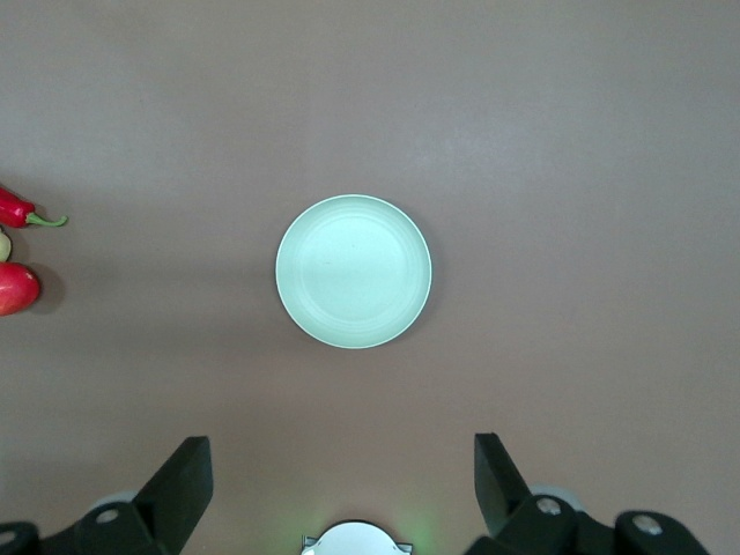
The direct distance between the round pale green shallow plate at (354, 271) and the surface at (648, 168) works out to 43.8 centimeters.
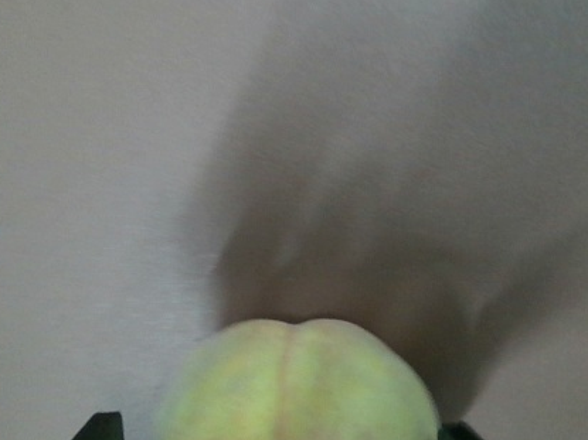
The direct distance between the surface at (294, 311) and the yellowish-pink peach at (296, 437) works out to 4.6 centimeters.
